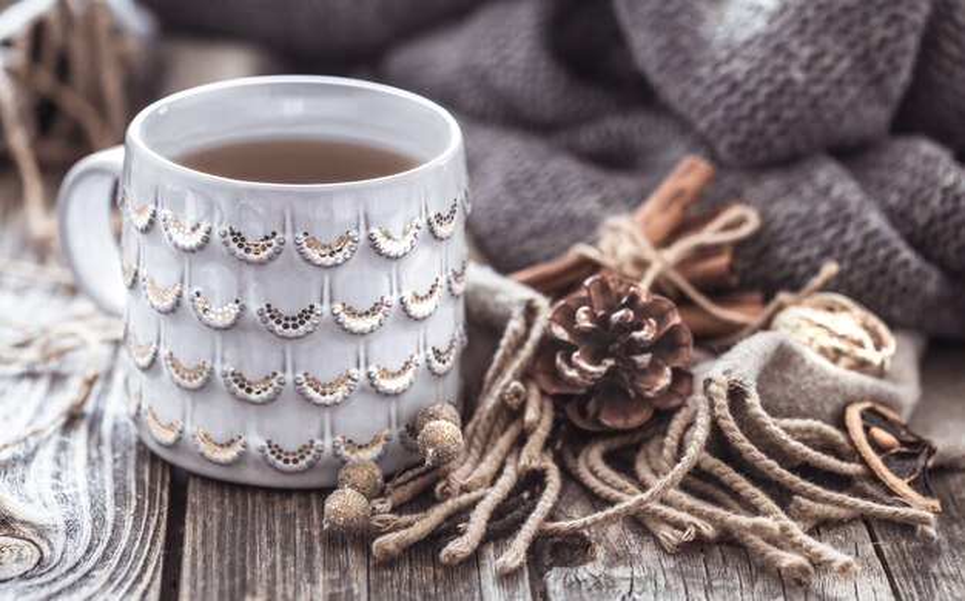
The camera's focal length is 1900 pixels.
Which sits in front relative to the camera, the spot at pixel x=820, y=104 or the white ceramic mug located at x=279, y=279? the white ceramic mug located at x=279, y=279
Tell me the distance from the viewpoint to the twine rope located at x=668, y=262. 53.5 centimeters
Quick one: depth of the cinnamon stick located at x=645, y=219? 55.4 centimeters
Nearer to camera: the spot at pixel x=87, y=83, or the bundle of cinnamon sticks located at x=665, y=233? the bundle of cinnamon sticks located at x=665, y=233
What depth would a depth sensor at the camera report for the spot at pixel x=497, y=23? 62.6 centimeters
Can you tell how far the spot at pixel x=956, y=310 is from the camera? 55.9 centimeters
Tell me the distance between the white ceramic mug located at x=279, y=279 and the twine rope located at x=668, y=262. 13.1 centimeters
